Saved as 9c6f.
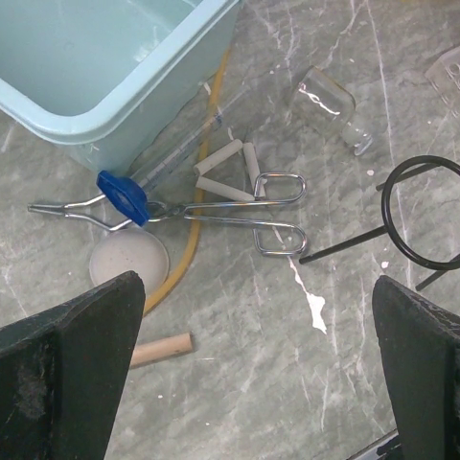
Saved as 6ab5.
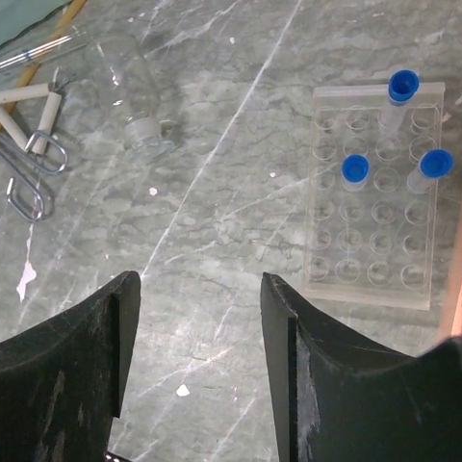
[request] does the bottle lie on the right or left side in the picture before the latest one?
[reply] right
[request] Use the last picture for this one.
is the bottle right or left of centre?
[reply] left
